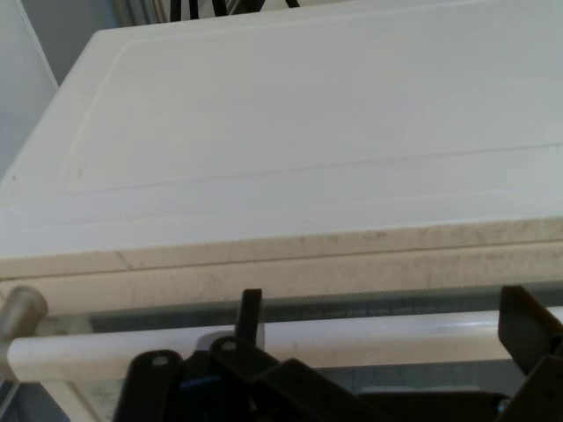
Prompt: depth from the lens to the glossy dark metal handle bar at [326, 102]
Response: There isn't a glossy dark metal handle bar in this view.

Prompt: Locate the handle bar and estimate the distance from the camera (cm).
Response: [352, 338], 24.5cm

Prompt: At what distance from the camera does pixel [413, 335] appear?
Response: It's about 24.2cm away.

